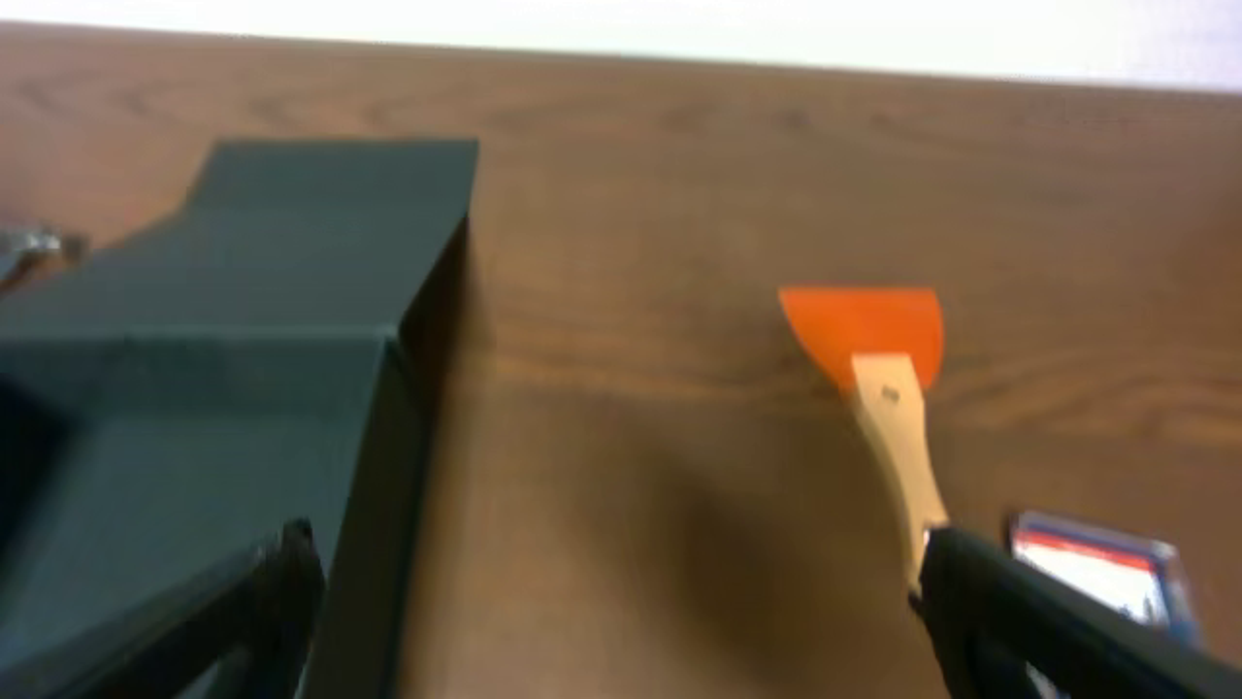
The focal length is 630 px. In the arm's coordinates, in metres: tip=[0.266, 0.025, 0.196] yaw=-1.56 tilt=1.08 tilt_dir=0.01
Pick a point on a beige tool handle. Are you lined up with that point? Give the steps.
Beige tool handle: at (885, 399)
Where the gripper would land if lowered vertically: below the picture
Error right in the picture ≈ 0.145 m
Error up in the picture ≈ 0.153 m
Picture right, in the arm's axes = (cos(yaw), sin(yaw)) = (cos(-1.56), sin(-1.56)) = (0.011, -1.000)
Picture up, in the arm's axes = (-sin(yaw), cos(yaw)) = (1.000, 0.011)
Move = error right × picture right + error up × picture up = 0.145 × (0.011, -1.000) + 0.153 × (1.000, 0.011) = (0.155, -0.143) m
Target = tip + move = (0.266, 0.025) + (0.155, -0.143) = (0.421, -0.118) m
Length of the move = √(0.155² + (-0.143)²) = 0.211 m
Lined up (within 0.02 m)? 0.211 ≥ 0.02, so no
